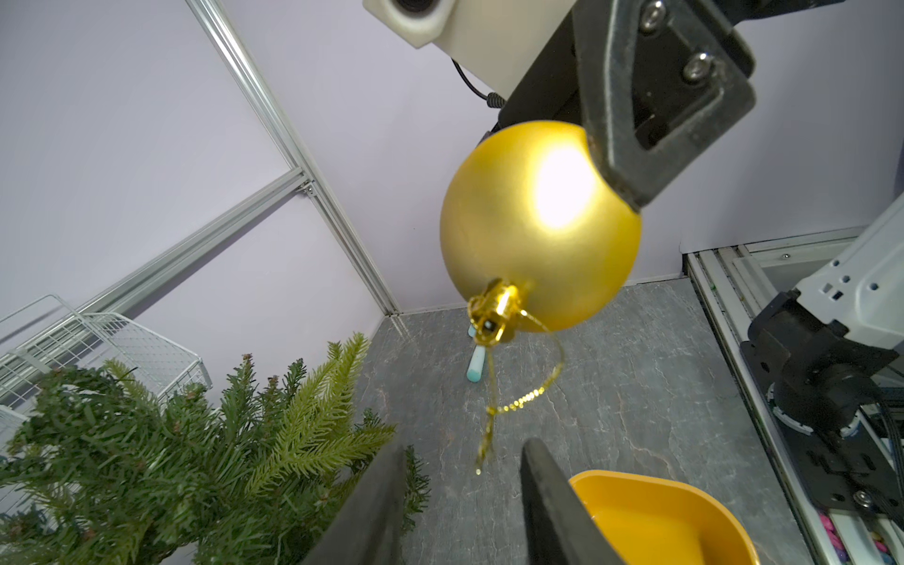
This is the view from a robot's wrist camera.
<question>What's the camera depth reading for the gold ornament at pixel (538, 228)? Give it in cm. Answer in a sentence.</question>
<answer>The camera is 7.7 cm from the gold ornament at pixel (538, 228).</answer>
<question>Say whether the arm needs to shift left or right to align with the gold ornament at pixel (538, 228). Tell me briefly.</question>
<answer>Easy: right.</answer>
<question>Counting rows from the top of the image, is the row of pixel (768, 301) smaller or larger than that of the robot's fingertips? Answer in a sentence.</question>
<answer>The row number is smaller for pixel (768, 301).</answer>
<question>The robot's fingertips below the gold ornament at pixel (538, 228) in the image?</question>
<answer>Yes.</answer>
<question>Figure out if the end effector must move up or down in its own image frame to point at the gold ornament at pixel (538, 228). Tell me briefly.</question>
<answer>Up, in its own frame.</answer>
